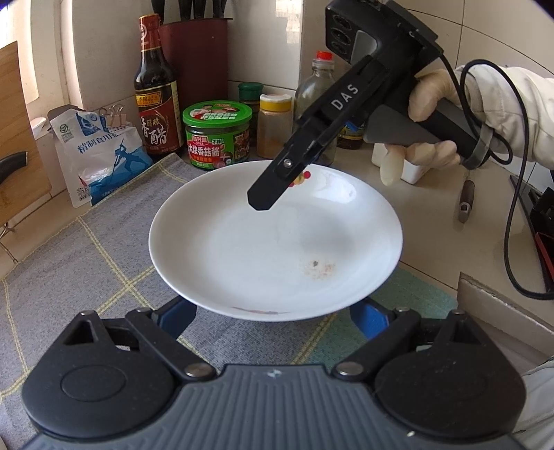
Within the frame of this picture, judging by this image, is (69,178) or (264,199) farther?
(69,178)

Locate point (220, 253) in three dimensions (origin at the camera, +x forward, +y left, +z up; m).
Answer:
(0.185, 0.039, -0.016)

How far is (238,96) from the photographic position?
1.346 ft

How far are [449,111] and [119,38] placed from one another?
476 millimetres

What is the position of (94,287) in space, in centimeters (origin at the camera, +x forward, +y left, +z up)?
(20.2, 17.4, -5.4)

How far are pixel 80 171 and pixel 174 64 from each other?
215mm

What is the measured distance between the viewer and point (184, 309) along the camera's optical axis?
0.12 m

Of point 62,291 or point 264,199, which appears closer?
point 264,199

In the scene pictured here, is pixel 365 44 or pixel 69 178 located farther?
pixel 69 178

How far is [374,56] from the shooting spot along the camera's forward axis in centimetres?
11.9

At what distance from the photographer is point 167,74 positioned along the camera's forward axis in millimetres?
301

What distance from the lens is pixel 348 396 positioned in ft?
0.17

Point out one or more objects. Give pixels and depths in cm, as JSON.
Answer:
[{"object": "white plate", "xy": [277, 238], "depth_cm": 20.1}]

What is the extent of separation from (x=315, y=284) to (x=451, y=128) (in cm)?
15.6

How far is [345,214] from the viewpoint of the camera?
0.21 meters

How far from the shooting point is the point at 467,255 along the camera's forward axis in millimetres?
254

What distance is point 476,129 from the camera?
143 mm

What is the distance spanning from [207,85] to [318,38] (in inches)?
7.81
